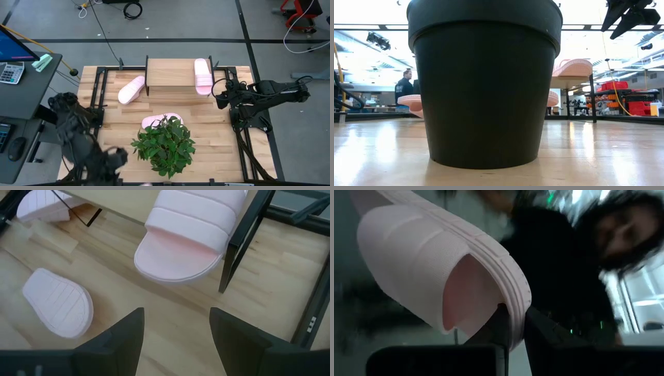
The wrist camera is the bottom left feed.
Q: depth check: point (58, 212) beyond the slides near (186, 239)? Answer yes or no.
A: Yes
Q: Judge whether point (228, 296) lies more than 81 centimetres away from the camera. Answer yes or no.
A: No
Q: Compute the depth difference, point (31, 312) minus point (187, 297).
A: 7 centimetres
